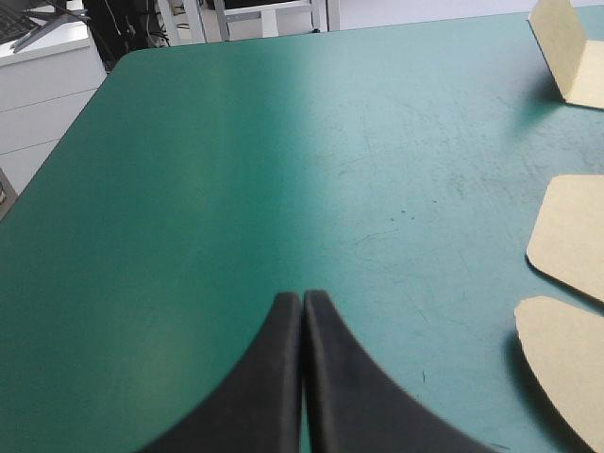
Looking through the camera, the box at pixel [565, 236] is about 33.5 cm away.
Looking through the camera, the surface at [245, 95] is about 54.9 cm away.
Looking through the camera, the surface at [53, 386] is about 28.0 cm away.
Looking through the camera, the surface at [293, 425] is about 6.6 cm away.
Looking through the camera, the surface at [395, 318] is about 29.5 cm away.
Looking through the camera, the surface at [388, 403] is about 7.0 cm away.
